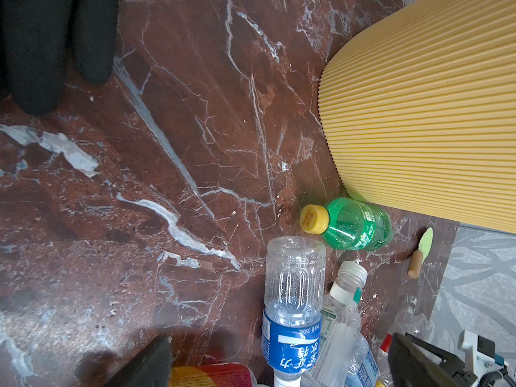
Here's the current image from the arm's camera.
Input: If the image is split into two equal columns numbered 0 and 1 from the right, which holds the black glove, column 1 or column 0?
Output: column 1
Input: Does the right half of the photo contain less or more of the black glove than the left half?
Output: less
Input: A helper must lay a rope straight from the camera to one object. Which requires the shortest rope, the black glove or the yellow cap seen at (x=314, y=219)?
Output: the black glove
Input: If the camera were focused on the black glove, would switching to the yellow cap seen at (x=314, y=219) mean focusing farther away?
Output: yes
